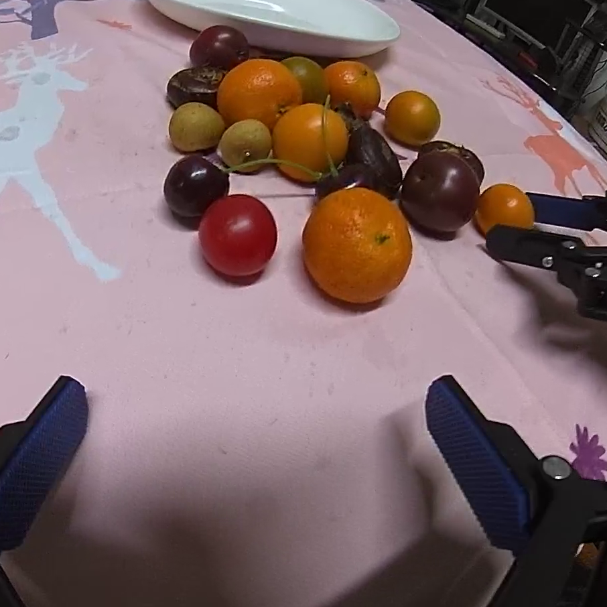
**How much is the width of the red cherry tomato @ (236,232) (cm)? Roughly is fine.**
3 centimeters.

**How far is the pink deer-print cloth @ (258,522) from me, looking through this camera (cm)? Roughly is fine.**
10 centimeters.

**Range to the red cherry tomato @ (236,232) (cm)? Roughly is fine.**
15 centimeters.

